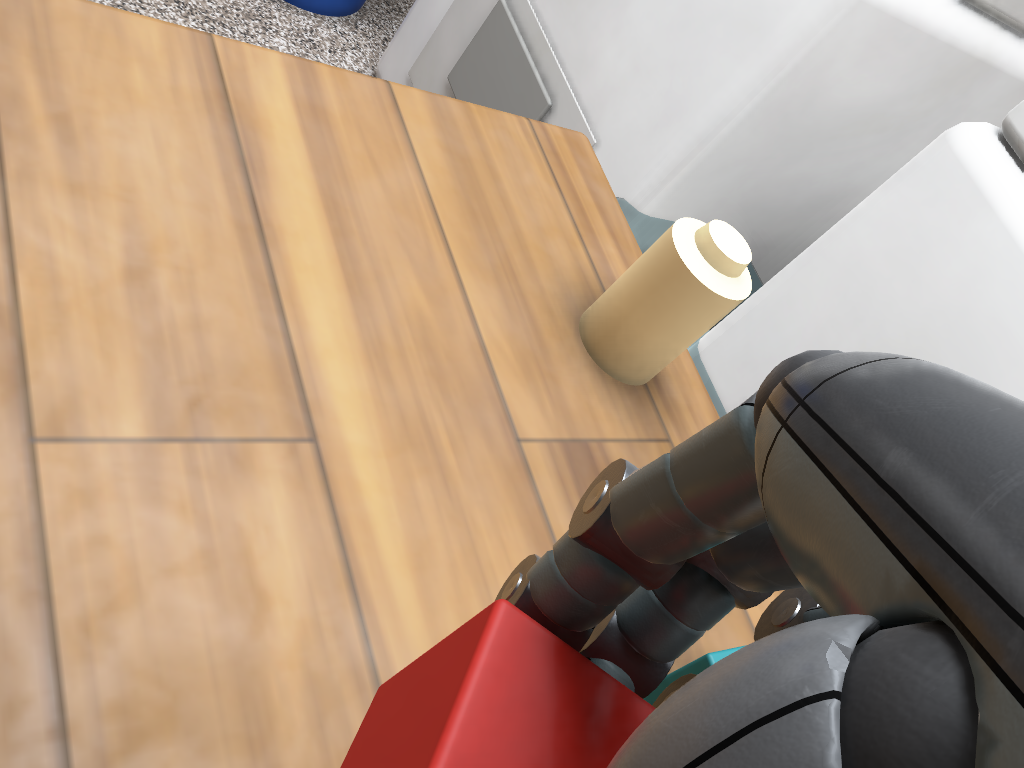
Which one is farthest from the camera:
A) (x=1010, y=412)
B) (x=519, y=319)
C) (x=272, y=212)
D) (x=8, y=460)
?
(x=519, y=319)

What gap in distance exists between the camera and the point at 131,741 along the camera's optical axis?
13.22 inches

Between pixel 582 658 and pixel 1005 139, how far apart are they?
1066mm

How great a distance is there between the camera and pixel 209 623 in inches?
14.73

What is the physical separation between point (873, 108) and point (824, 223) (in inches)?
10.91

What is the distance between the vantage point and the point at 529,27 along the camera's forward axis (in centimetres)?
164.1

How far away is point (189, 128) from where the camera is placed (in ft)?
1.694

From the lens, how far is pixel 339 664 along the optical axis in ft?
1.296

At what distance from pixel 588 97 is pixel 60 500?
1292 mm

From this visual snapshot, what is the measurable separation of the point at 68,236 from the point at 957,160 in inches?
37.04

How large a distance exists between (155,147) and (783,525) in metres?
0.454

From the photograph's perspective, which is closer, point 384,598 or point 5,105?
point 384,598

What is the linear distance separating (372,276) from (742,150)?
997 mm

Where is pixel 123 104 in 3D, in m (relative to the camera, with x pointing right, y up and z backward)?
(-0.198, 0.143, -0.499)

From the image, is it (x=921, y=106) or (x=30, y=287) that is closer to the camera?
(x=30, y=287)

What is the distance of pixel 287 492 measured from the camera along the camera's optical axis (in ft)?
1.398

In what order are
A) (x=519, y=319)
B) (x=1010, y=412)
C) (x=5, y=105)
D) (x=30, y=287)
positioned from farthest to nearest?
(x=519, y=319), (x=5, y=105), (x=30, y=287), (x=1010, y=412)

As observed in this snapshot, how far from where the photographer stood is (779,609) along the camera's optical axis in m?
0.201

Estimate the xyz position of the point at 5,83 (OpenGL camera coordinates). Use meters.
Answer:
(-0.240, 0.142, -0.464)

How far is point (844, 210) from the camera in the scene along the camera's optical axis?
64.76 inches

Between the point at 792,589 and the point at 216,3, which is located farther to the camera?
the point at 216,3

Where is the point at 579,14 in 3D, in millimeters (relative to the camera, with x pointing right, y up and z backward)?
(107, 585, -1552)

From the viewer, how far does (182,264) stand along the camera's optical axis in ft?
1.520
